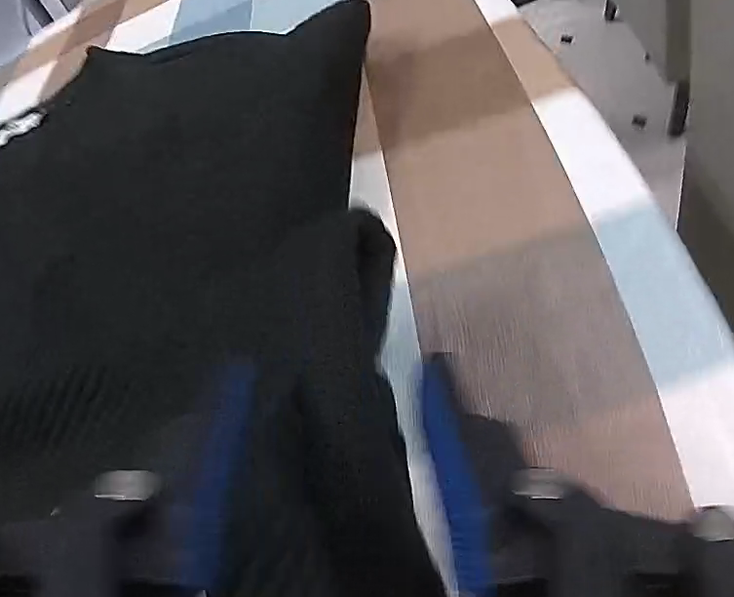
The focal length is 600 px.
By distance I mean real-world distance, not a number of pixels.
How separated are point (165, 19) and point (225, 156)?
0.233 m

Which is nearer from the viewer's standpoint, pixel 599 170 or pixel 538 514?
pixel 538 514

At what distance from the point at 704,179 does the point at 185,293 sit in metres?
0.290

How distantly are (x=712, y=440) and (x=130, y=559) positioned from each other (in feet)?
0.495

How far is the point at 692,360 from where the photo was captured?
163mm

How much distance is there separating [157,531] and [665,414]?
141 millimetres

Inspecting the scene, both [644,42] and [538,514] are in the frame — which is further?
[644,42]

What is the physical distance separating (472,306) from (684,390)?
75mm

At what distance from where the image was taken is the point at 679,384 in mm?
160

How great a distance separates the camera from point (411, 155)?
24.3cm

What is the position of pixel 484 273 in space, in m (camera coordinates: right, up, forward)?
(0.040, 0.008, 0.203)

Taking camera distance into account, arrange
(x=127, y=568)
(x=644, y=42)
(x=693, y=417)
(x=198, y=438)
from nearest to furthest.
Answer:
(x=127, y=568) → (x=198, y=438) → (x=693, y=417) → (x=644, y=42)

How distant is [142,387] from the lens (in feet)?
0.690

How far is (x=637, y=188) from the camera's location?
201 mm

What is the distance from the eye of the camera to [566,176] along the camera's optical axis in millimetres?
213

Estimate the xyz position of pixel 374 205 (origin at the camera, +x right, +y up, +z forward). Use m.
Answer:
(0.003, 0.037, 0.235)

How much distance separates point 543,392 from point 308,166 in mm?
135

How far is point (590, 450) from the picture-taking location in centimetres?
16.0

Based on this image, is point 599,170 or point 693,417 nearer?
point 693,417

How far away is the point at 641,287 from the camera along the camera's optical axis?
18.1 centimetres

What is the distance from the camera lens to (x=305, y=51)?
287mm

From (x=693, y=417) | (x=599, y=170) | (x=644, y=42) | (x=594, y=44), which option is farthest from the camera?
(x=594, y=44)

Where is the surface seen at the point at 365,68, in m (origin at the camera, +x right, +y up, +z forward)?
(0.000, 0.116, 0.288)
